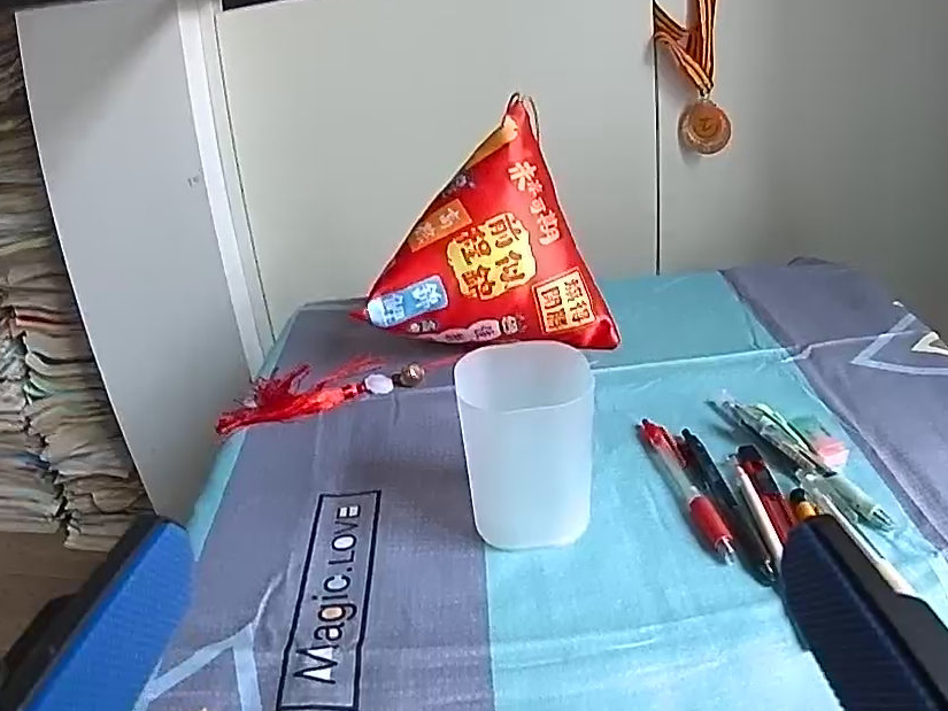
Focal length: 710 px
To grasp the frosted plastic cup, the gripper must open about 2.5 inches.
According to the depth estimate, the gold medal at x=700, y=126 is 32.1 inches from the camera.
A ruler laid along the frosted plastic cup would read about 4.5 inches.
